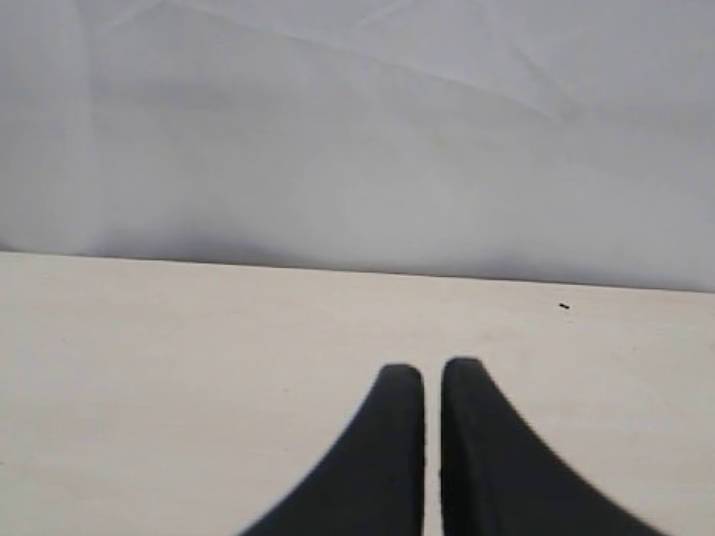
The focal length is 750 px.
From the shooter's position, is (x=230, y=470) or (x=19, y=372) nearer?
(x=230, y=470)

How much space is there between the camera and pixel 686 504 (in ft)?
1.277

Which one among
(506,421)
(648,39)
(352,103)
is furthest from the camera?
(352,103)

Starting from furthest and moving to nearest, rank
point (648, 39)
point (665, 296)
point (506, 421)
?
point (665, 296) → point (648, 39) → point (506, 421)

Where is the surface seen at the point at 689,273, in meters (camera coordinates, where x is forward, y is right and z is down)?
(0.512, 0.230, 0.004)

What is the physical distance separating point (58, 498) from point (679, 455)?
32.5cm

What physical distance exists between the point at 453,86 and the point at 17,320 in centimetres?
30.4

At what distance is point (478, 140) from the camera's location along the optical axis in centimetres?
45.8

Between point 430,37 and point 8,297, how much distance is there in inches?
12.34

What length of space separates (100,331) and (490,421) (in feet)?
1.394

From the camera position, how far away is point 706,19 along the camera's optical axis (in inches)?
15.49

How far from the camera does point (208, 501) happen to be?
1.284ft

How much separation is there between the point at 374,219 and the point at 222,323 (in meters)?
0.120

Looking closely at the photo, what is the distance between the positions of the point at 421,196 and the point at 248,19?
154 mm

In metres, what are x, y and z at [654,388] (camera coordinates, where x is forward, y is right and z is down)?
(0.447, 0.178, 0.072)

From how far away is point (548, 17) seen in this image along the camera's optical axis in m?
0.401

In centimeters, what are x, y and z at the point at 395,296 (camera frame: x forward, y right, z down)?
(50.6, 2.6, 1.9)

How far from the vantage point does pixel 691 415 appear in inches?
17.01

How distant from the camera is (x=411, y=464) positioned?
0.276 feet

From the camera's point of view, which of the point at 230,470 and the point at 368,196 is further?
the point at 368,196

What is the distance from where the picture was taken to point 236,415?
1.414 ft

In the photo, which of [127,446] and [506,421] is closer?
[506,421]

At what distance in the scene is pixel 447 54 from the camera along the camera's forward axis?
42.2 cm
